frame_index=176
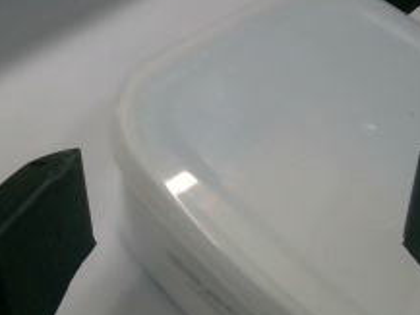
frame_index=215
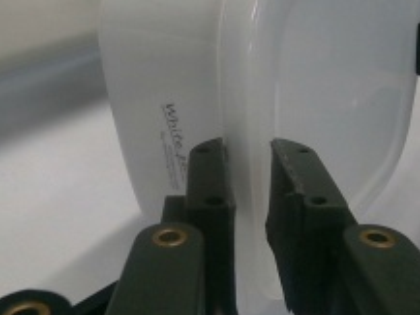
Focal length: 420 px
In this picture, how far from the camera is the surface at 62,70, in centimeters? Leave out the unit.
26.0
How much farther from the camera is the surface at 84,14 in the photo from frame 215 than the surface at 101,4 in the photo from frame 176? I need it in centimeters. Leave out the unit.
4.6
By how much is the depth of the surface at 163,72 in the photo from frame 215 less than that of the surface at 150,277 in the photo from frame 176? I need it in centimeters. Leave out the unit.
2.8
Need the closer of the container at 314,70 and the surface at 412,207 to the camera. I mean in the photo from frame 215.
container at 314,70
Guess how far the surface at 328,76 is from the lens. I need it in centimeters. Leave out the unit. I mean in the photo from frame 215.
14.0
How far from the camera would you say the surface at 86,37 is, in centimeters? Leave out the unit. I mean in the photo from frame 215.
26.6
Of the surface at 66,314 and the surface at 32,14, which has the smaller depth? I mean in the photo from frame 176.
surface at 66,314
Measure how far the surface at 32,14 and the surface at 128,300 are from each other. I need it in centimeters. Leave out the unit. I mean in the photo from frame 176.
15.4
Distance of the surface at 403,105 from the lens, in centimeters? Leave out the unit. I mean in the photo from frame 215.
18.2
